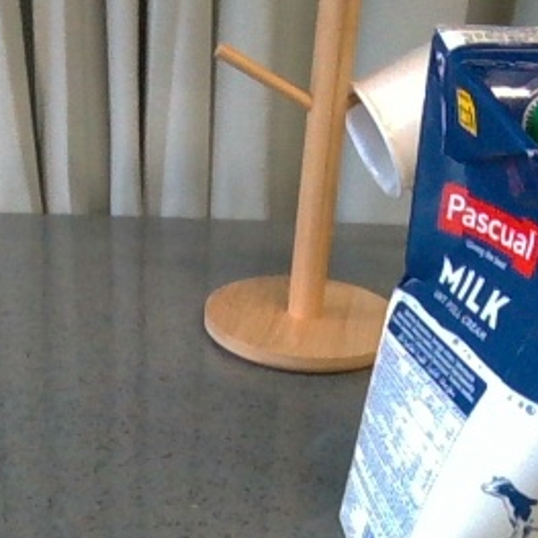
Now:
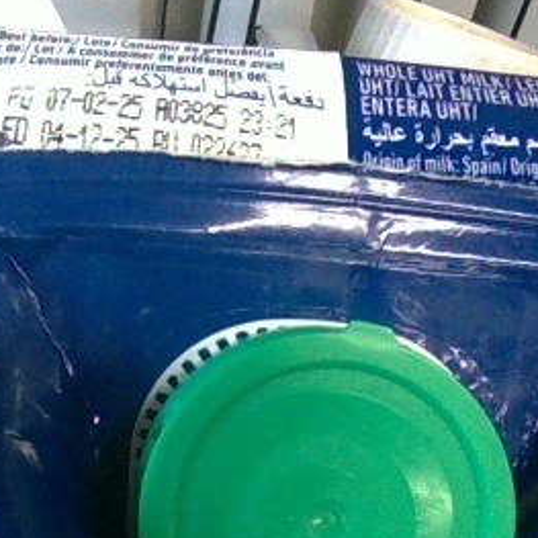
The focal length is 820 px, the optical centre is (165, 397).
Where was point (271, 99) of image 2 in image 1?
out of view
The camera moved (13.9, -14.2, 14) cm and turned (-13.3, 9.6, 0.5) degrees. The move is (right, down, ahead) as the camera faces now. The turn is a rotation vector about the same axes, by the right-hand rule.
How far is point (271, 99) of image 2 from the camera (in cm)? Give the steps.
Match in image 1: out of view, so can't triangulate
Estimated depth ~ 7.9 cm
